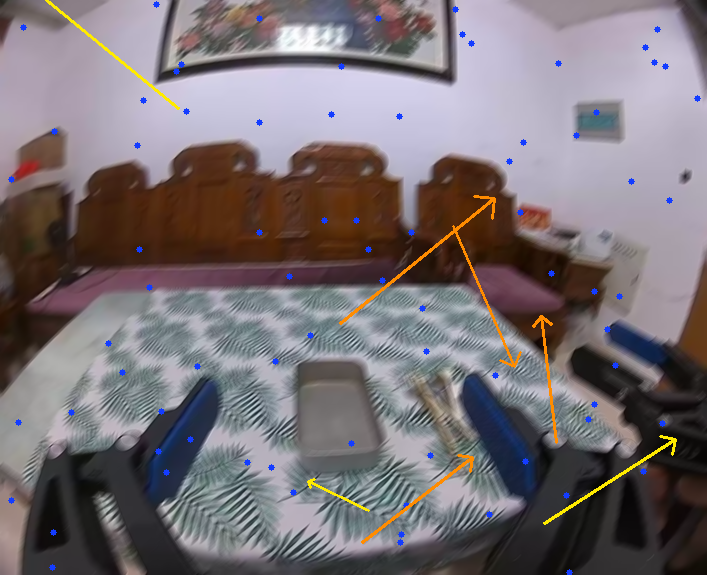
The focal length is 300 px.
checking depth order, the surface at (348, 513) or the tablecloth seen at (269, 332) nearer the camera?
The surface at (348, 513).
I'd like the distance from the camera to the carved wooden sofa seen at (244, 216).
59.3 in.
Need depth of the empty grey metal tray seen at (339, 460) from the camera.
13.6 in.
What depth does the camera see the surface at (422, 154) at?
63.0 in.
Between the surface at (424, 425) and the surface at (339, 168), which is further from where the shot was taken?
The surface at (339, 168).
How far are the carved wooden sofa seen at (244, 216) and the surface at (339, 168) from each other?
22.8 in.
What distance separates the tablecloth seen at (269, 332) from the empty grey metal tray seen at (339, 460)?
16.7 in.
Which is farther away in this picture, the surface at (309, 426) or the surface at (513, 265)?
The surface at (513, 265).
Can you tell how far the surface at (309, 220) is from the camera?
61.7 in.
